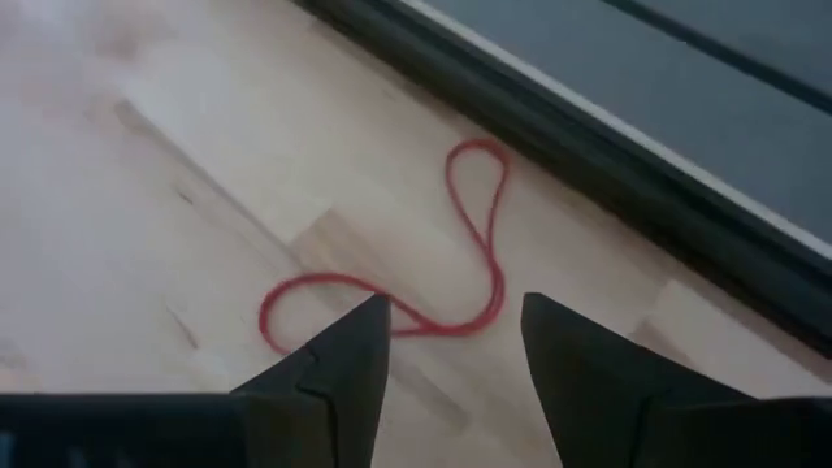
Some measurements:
From the wrist camera, does the black frame rail at (611, 143) show up left or right of the gripper? Tell me briefly.
Right, no doubt.

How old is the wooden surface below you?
I can't tell the age of the wooden surface from this photo.

What is the remaining forward travel for the fingers to reach the black frame rail at (611, 143), in cm? Tell me briefly.
7.1 cm more.

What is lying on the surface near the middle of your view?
It is a thin red loop that looks like a cord or a rubber band.

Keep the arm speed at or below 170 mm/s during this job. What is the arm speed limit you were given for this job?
170 mm/s

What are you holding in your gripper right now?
Nothing, the jaws are open

Give the vertical distance between the gripper's pointing direction and the black frame rail at (611, 143) in the hand-mounted camera view. Measure in cm. Tell me briefly.
Moving 3.2 cm up aligns it.

